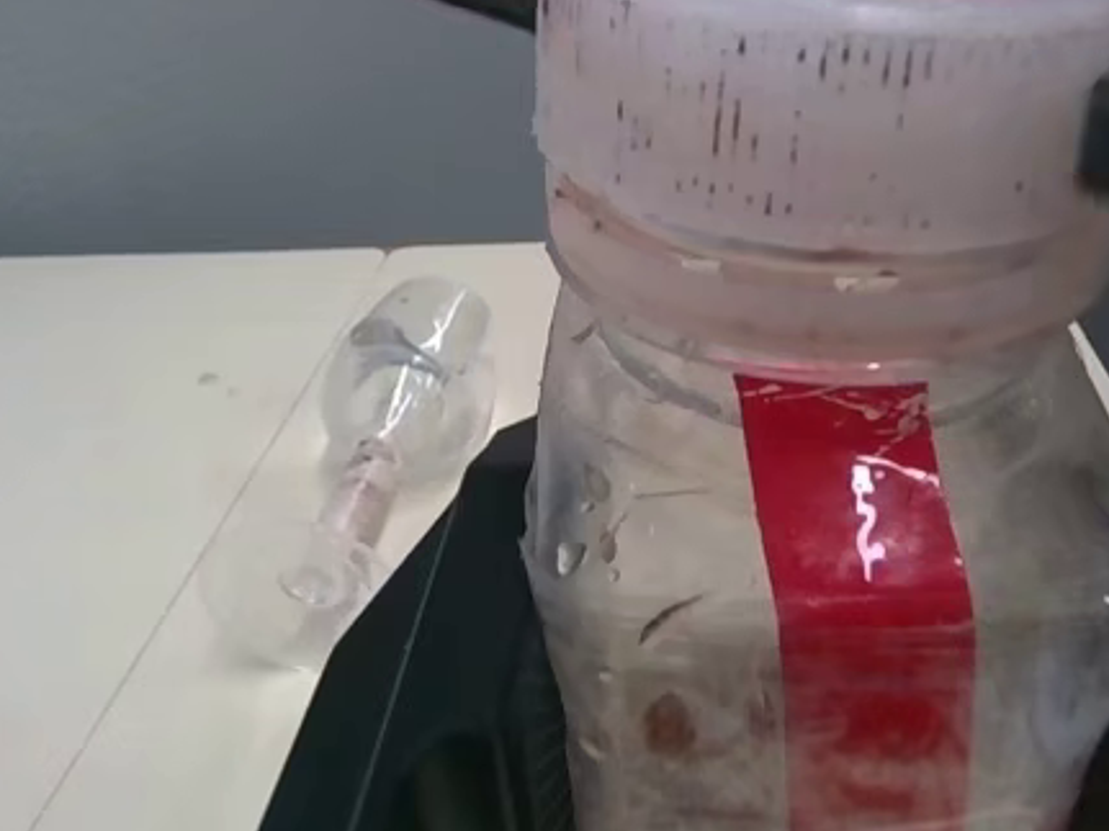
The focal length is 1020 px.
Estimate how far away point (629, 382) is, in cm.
6.4
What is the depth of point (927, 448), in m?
0.06
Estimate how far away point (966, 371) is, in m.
0.06
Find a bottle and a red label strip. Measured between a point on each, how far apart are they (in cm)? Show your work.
Bottle: pixel (842, 567), depth ≈ 5.9 cm
Red label strip: pixel (876, 621), depth ≈ 5.8 cm
Difference across the image ≈ 0.4 cm
Depth difference = 5.9 − 5.8 = 0.1 cm
Straight-line distance = √(difference across the image² + depth difference²) = √(0.4² + 0.1²) = 0.4 cm
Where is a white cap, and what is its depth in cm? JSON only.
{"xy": [757, 91], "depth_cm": 5.4}
